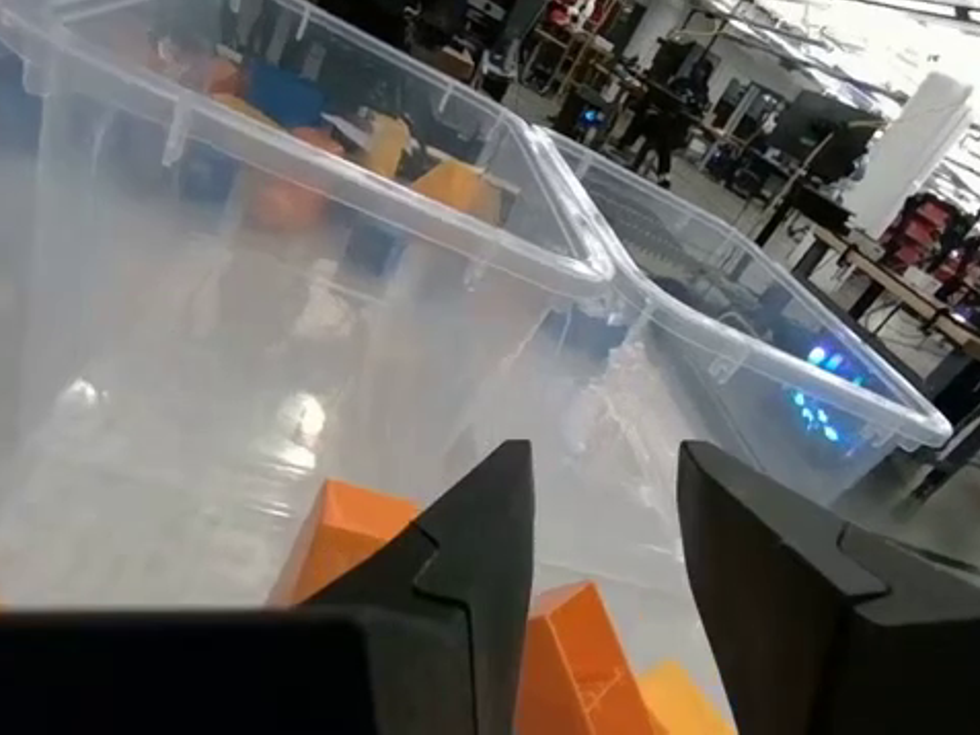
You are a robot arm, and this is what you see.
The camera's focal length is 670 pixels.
the orange block @ (x=578, y=697) up/down from approach axis (gripper frame): 12.0 centimetres down
fingers to the orange block @ (x=578, y=697) forward along the gripper's pointing direction: 6.8 centimetres
